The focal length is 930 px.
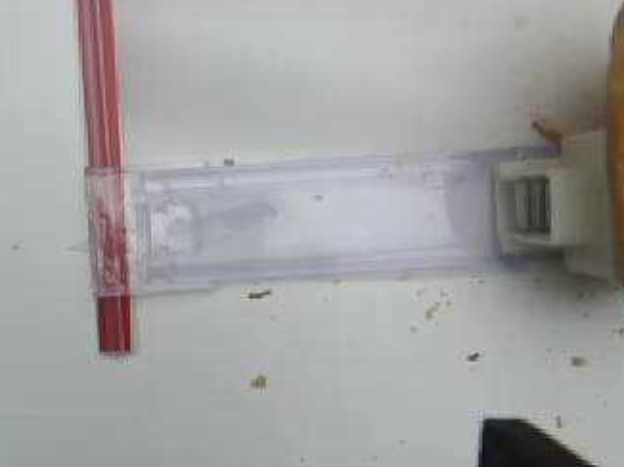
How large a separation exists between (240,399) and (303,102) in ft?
0.306

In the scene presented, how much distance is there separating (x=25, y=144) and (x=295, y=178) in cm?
8.3

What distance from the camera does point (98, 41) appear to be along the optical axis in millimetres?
281

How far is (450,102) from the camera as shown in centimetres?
29.0

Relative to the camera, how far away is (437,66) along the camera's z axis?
0.289 metres

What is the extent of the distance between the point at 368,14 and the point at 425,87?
0.028 m

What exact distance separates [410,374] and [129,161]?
10.9 centimetres

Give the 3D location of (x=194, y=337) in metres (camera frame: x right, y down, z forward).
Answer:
(-0.036, 0.032, 0.287)

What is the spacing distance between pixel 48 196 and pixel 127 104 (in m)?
0.037

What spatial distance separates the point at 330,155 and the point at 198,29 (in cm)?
5.5

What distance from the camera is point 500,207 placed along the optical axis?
290 mm

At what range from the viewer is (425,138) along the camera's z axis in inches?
11.42

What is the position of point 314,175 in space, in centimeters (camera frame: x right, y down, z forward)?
(0.1, -1.8, 28.8)

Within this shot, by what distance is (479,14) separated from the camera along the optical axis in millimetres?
290

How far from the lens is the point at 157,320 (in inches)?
11.27

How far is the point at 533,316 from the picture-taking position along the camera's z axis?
0.296 meters

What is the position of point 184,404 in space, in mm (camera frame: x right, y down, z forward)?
(-40, 53, 288)

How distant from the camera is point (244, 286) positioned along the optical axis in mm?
288
